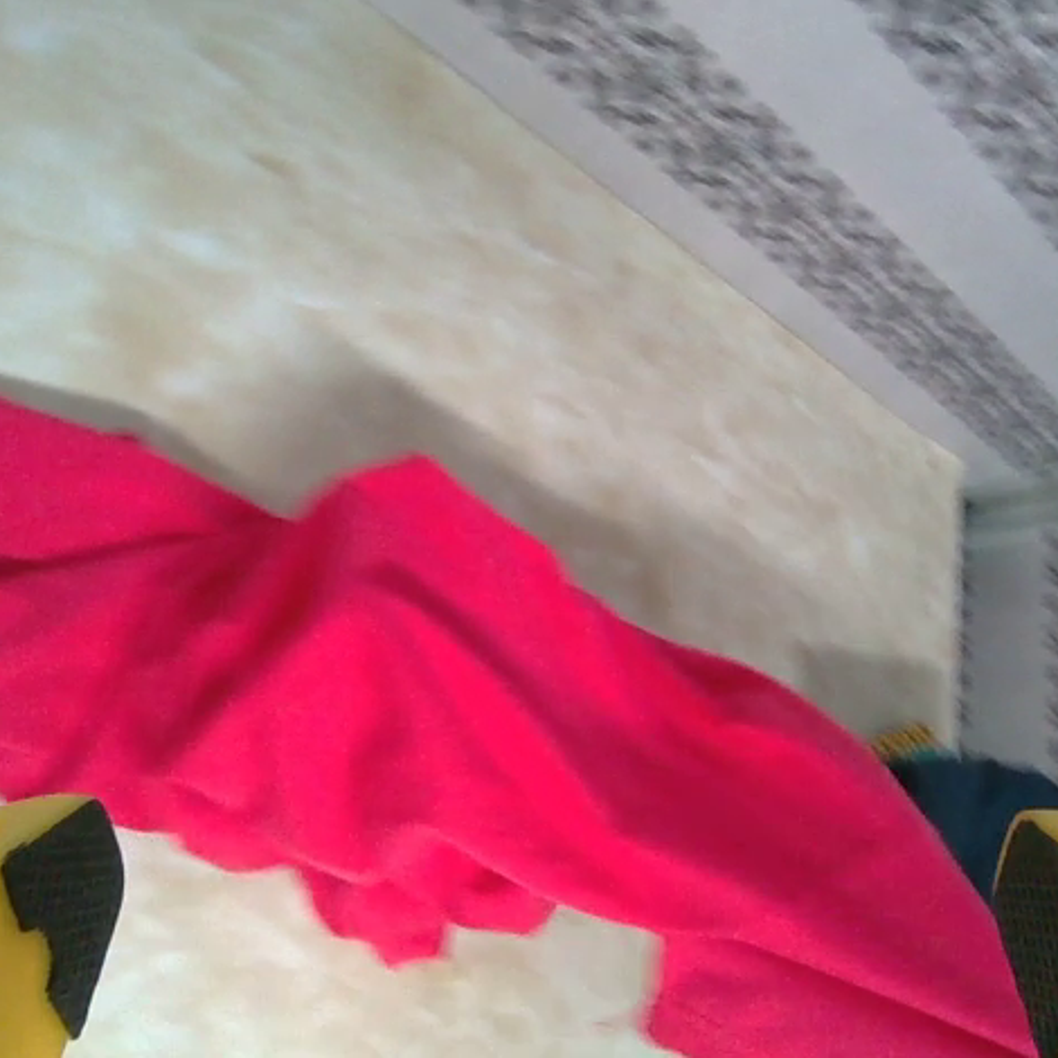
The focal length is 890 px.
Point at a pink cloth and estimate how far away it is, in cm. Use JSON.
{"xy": [372, 696], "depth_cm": 27.9}
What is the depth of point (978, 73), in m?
0.41
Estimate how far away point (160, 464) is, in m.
0.31
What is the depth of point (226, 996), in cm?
31.4
